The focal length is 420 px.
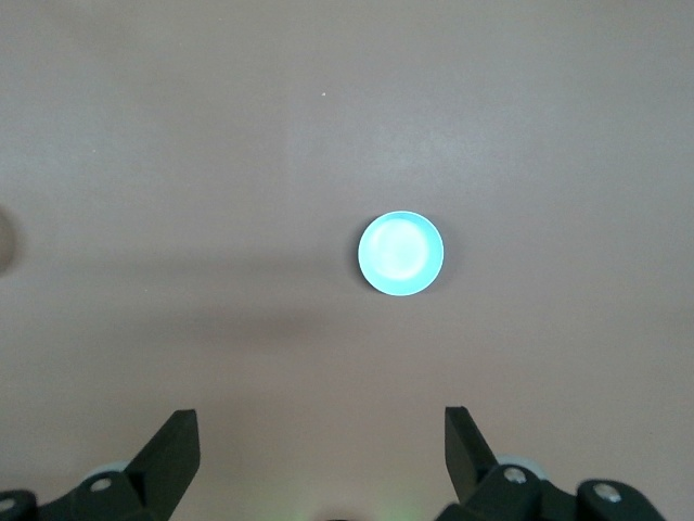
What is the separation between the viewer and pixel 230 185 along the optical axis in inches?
24.08

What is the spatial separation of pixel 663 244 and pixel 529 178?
22.8cm

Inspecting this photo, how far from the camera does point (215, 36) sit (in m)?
0.578

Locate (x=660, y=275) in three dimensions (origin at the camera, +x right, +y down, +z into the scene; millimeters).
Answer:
(470, 20, 627)

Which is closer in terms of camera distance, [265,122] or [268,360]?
[265,122]

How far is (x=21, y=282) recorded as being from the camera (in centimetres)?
63.8

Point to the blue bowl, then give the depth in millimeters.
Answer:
(401,252), 603 millimeters

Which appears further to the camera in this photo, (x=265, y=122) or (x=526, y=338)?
(x=526, y=338)

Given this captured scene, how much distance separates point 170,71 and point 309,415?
1.815ft

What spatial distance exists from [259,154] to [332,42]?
7.26 inches

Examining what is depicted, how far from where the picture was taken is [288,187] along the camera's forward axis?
2.007ft

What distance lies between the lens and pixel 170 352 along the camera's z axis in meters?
0.655

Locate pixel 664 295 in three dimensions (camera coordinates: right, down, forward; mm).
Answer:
(478, 51, 632)

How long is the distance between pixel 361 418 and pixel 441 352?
6.57 inches

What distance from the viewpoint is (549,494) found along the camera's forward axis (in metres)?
0.102

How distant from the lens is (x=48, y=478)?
0.691 metres

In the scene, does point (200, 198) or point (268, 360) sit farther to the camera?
point (268, 360)

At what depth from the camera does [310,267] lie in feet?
2.070
